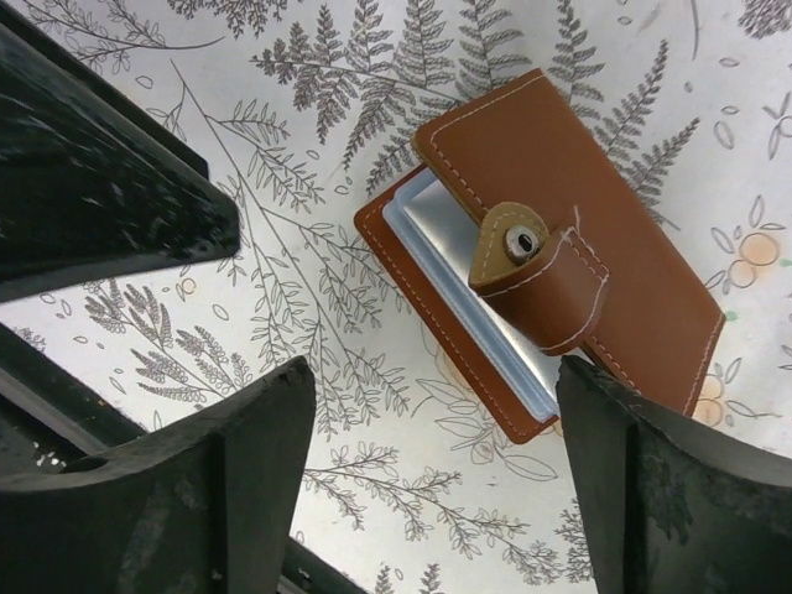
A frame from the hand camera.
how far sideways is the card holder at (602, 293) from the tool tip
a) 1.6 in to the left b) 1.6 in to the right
b
